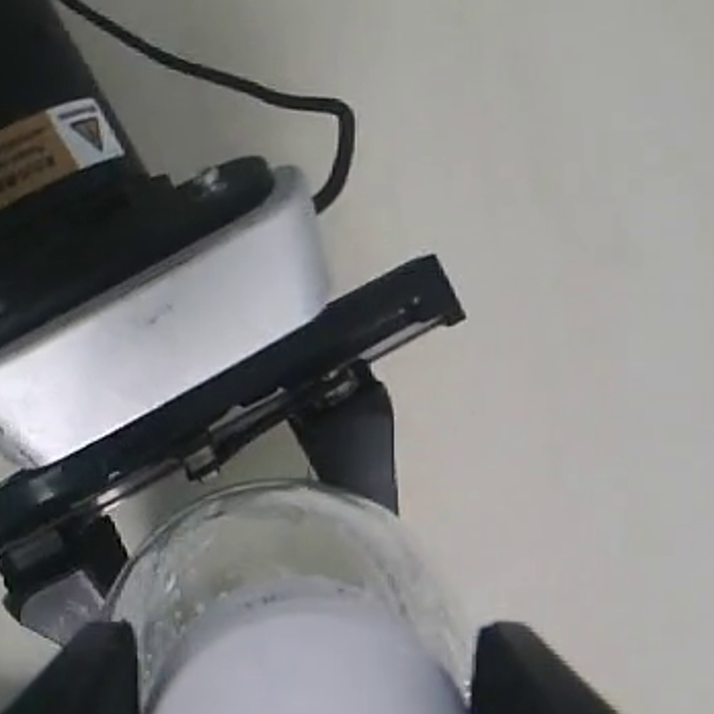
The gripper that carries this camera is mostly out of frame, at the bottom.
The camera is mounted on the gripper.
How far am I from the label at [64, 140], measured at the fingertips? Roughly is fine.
16 centimetres
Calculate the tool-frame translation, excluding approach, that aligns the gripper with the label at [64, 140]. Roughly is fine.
left 5 centimetres, up 5 centimetres
